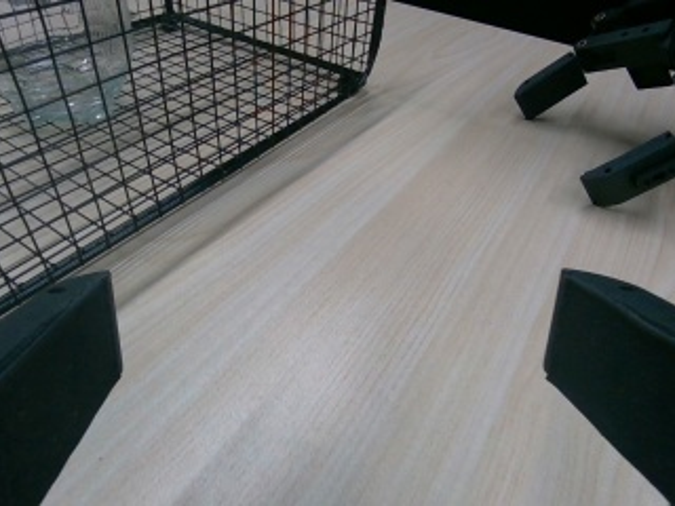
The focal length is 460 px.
1. Okay, pixel 484,407 versus pixel 201,481: which one's closer to the camera?
pixel 201,481
2. Need the farther of pixel 66,483 and pixel 397,195 from the camera.
pixel 397,195
3. i need the depth for pixel 505,304
7.5 inches
4. What's the range from the camera to pixel 11,422?
2.2 inches
5. Where along the depth axis is pixel 252,475, counting from the camera?
5.1 inches
6. Give an estimate of the distance between pixel 505,304 and pixel 201,481.
5.2 inches
